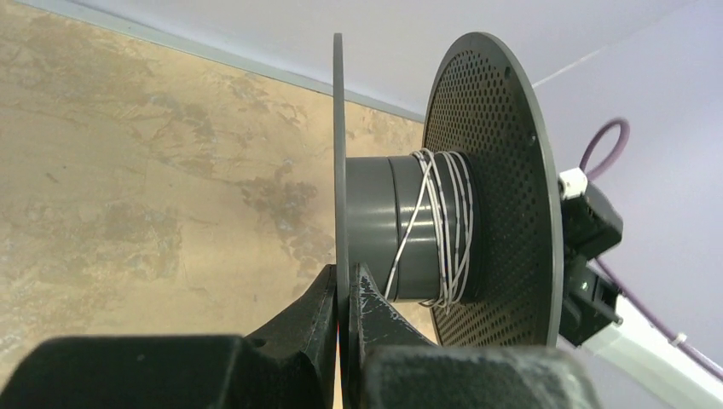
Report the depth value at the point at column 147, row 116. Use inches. 16.8 inches or so.
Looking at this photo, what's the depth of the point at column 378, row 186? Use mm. Close to 163 millimetres.
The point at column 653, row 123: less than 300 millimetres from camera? no
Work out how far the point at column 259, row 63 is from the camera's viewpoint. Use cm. It's roughly 57.3 centimetres from the lens.
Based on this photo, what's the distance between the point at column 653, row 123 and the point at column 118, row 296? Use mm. Just about 907 millimetres.
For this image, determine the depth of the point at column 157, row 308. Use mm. It's roughly 373 millimetres from the lens.
